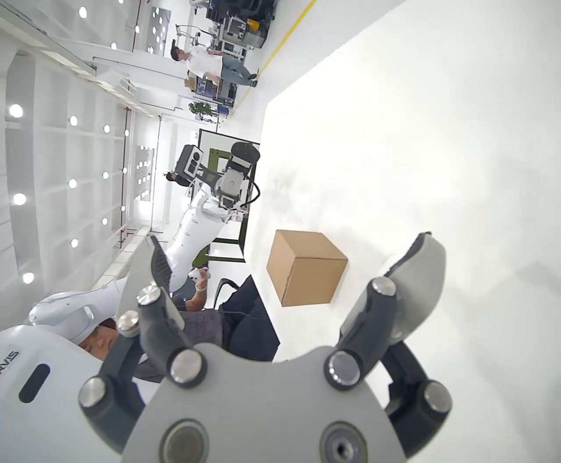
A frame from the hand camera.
[request] How far does the spot at [191, 108] lie from the point of view of this shot? A rough figure will do.
[reply] 228 inches
[request] Can you see the carton?
[reply] Yes
